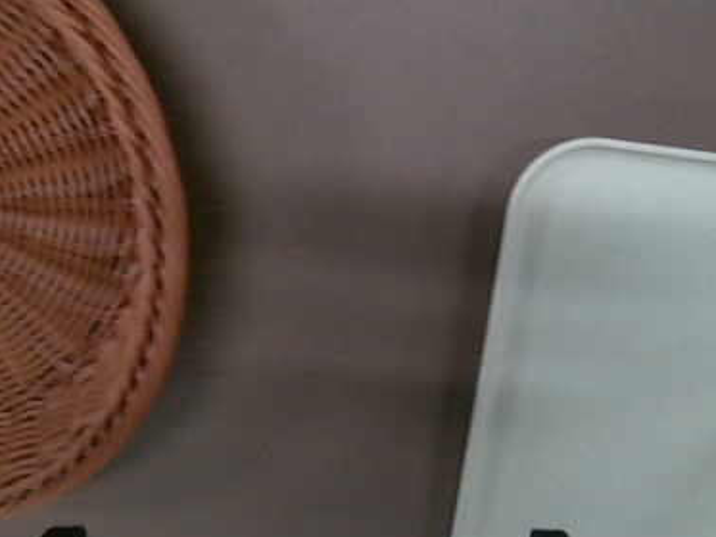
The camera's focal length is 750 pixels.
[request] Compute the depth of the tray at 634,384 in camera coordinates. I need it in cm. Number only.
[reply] 33.6
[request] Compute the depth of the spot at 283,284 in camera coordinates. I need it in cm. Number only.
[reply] 34.8
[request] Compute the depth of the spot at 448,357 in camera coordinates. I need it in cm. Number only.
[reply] 34.6
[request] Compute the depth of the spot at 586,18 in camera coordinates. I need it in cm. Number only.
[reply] 30.2
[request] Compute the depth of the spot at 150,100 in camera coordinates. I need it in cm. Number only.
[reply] 27.6
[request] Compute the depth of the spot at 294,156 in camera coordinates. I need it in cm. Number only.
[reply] 33.2
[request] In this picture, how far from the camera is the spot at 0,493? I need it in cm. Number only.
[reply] 33.7
